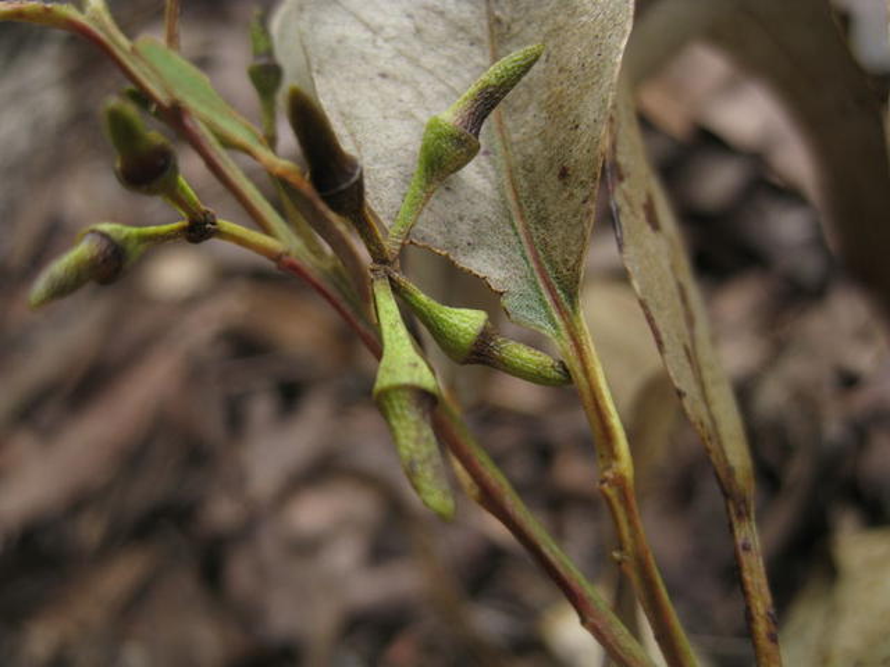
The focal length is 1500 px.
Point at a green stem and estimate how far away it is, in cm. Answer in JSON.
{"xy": [408, 213], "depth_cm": 13.3}
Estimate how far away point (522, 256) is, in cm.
14.4
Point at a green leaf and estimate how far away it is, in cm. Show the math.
Location: (687, 350)
Edges: (620, 92), (775, 663)
Apparent size = √((775 - 620)² + (663 - 92)²) = 592 px
True size ≈ 5.9 cm
Depth = focal length · true size / apparent size = 1500 · 5.9 / 592 = 14.9 cm
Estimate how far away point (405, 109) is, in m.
0.148
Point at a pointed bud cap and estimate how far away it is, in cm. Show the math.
Location: (409, 405)
Edges: (378, 277), (440, 516)
Apparent size = √((440 - 378)² + (516 - 277)²) = 247 px
True size ≈ 2.0 cm
Depth = focal length · true size / apparent size = 1500 · 2.0 / 247 = 12.1 cm
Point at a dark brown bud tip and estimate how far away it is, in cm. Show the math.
Location: (326, 154)
Edges: (291, 86), (353, 210)
Apparent size = √((353 - 291)² + (210 - 86)²) = 139 px
True size ≈ 1.2 cm
Depth = focal length · true size / apparent size = 1500 · 1.2 / 139 = 12.9 cm
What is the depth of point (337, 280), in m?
0.145
